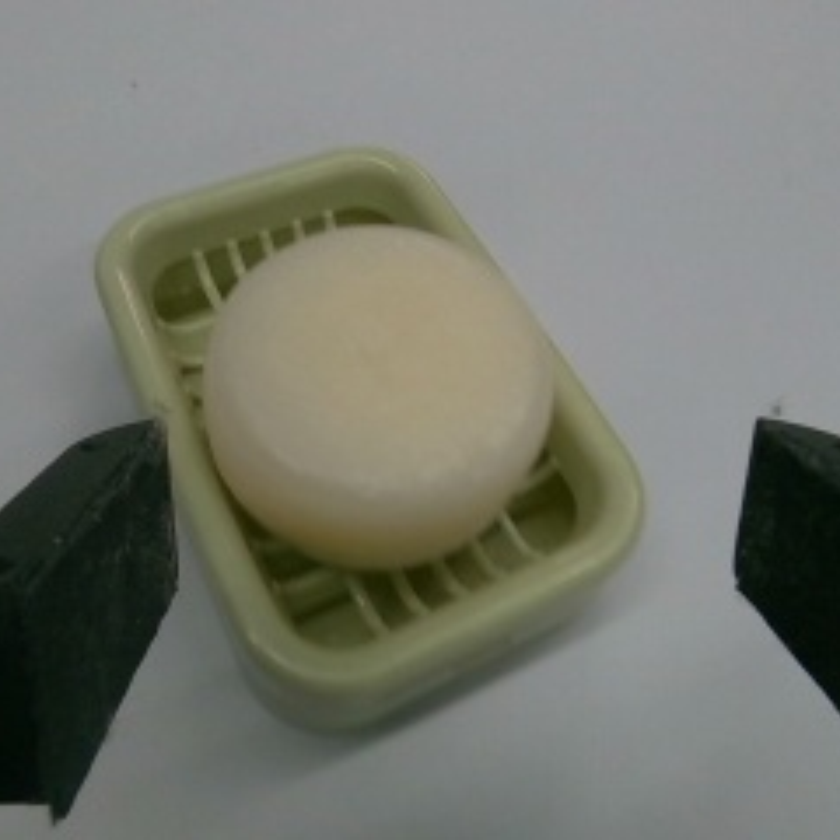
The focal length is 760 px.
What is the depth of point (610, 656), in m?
0.164
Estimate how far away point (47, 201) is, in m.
0.219
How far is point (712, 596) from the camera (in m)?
0.172
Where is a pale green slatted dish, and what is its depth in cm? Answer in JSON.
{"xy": [316, 652], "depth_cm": 13.1}
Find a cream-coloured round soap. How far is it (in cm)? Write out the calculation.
Location: (376, 358)
Edge pixels: (204, 399), (551, 399)
Apparent size = 551 - 204 = 347 px
Actual size ≈ 6.8 cm
Depth = focal length × actual size / apparent size = 760 × 6.8 / 347 = 14.9 cm
